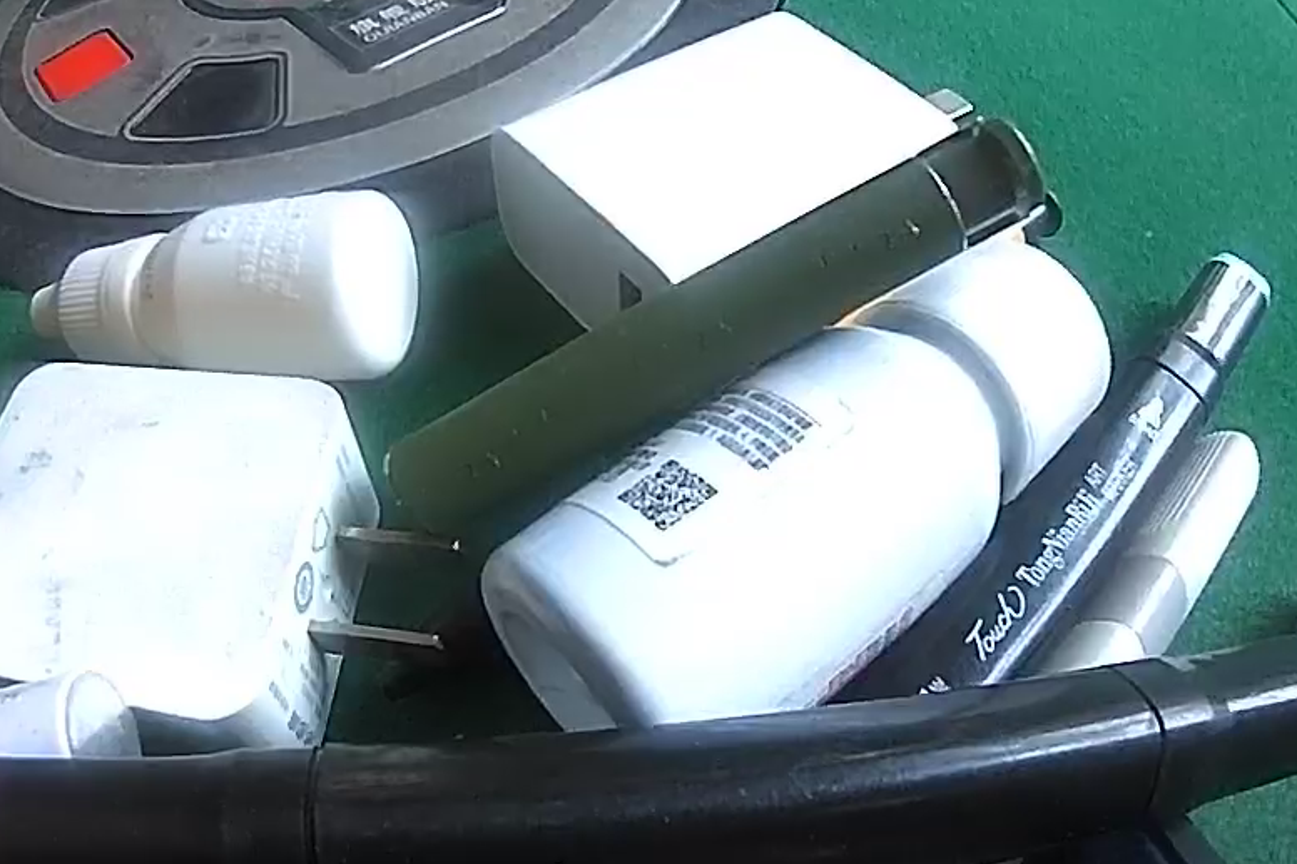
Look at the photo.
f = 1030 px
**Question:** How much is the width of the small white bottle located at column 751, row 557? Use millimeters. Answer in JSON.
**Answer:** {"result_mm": 31}

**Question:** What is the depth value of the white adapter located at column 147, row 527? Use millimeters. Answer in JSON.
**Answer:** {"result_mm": 111}

